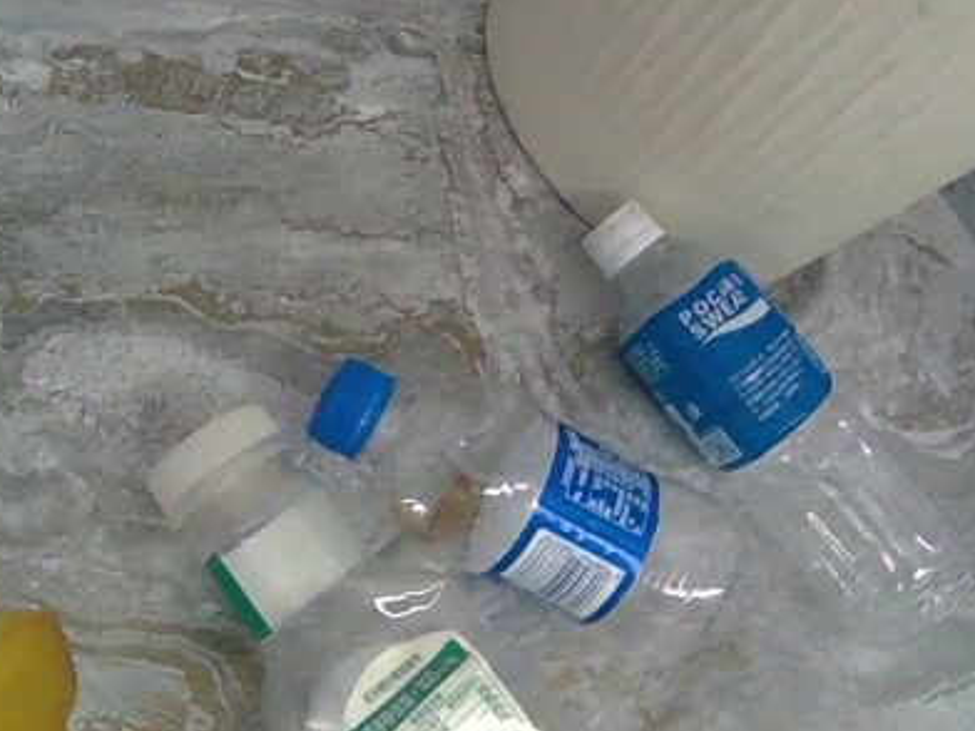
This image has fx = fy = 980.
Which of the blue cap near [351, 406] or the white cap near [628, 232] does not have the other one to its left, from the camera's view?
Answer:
the blue cap
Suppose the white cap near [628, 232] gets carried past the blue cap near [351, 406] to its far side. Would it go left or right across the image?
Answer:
left
